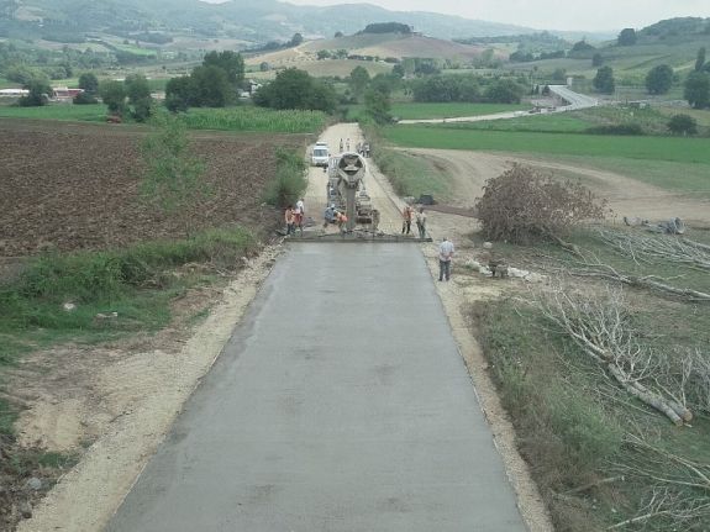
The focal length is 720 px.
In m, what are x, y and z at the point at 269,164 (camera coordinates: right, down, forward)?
(-5.36, -6.39, 45.42)

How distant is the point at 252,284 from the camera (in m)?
20.2

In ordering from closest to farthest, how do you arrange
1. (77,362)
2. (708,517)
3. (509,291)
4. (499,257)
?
(708,517) < (77,362) < (509,291) < (499,257)

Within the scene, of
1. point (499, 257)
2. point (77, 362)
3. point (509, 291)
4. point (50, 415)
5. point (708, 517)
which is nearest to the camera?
point (708, 517)

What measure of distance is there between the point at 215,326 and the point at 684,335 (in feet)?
36.5

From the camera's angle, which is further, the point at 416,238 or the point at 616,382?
the point at 416,238

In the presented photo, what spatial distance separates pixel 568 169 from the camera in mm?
48573

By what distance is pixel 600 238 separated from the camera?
27.4m

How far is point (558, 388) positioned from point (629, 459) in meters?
2.04

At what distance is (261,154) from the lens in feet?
167

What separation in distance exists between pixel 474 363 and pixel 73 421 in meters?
7.66

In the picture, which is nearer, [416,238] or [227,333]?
[227,333]

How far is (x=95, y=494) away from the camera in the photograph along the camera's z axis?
32.9 feet

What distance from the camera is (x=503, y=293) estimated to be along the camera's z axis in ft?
64.2

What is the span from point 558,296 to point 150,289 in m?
10.7

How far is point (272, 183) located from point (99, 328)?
17.5m

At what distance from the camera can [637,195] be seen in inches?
1621

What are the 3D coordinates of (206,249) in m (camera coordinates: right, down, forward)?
(-4.42, -0.48, 21.54)

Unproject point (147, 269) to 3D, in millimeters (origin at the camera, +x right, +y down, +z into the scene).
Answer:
(-5519, 98, 19274)

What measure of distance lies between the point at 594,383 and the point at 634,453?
278 cm

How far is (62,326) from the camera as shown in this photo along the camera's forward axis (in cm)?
1593

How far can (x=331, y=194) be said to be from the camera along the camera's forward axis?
29.2 m

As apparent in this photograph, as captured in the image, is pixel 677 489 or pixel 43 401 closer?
pixel 677 489
